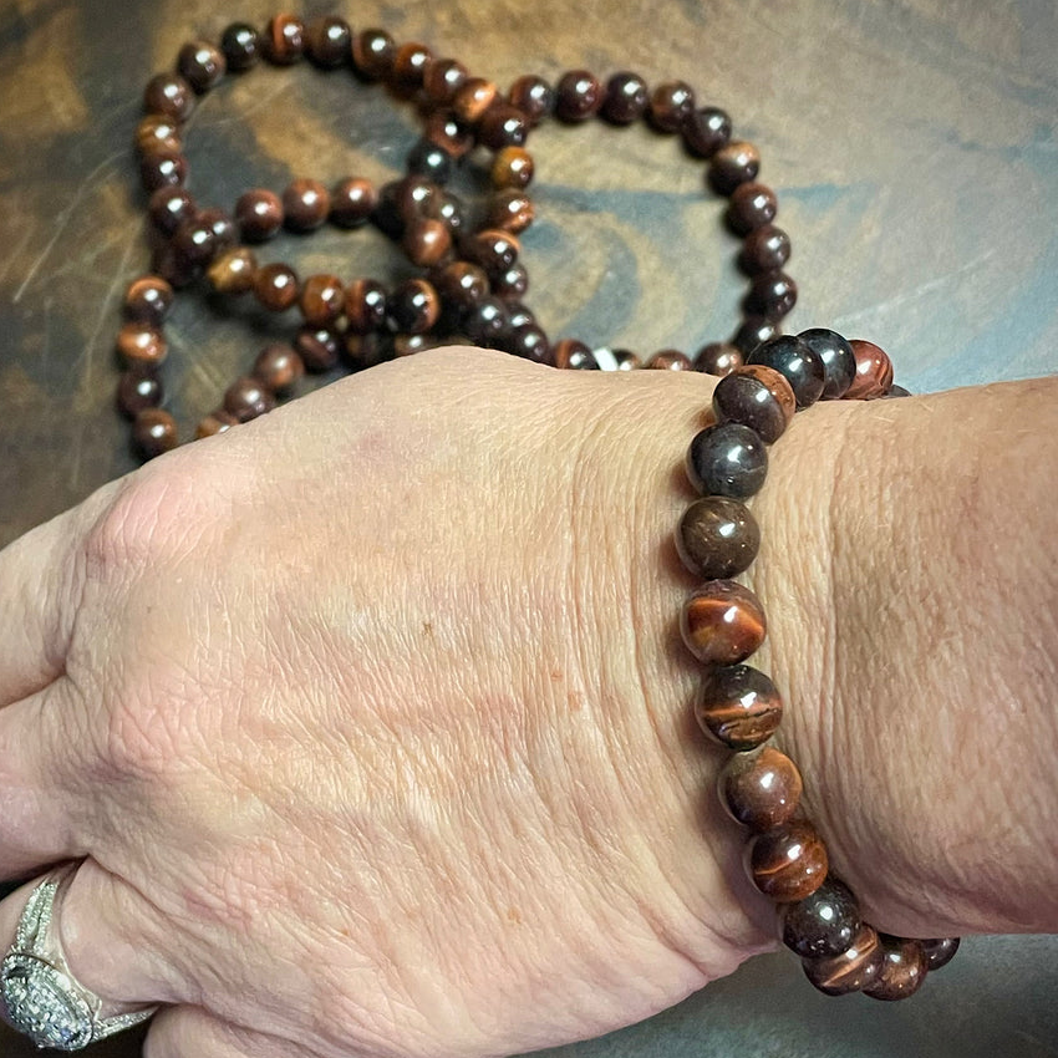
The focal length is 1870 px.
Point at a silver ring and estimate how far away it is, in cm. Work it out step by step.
Position in the image: (52, 983)
Edges: (25, 904), (80, 1048)
Span in the image = sqrt((80 - 25)**2 + (1048 - 904)**2) = 154 px
Physical span ~ 2.0 cm
Depth = focal length * physical span / span in the image = 1870 * 2.0 / 154 = 24.3 cm
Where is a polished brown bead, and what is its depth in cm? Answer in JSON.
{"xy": [761, 788], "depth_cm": 20.1}
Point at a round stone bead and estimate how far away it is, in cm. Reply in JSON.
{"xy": [722, 622], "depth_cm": 20.1}
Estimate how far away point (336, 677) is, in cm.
22.7
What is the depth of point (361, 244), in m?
0.295
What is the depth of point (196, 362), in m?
0.288
